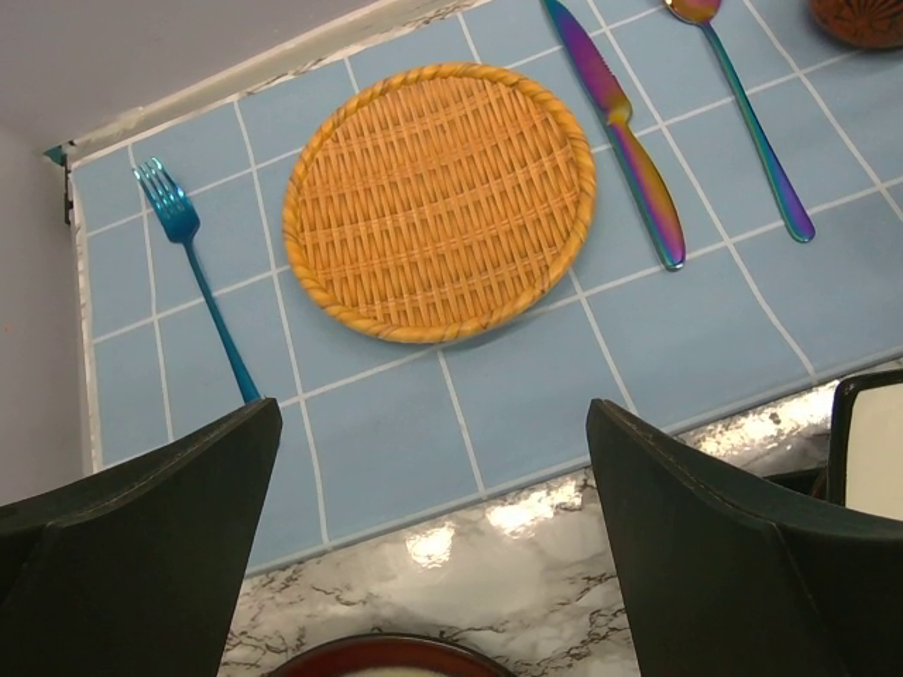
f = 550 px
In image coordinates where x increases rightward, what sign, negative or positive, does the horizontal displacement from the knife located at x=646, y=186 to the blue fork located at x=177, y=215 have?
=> Negative.
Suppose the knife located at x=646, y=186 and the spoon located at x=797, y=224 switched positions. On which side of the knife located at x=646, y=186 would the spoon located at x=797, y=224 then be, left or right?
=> Left.
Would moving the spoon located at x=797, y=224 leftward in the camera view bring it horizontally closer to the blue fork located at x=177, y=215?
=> Yes.
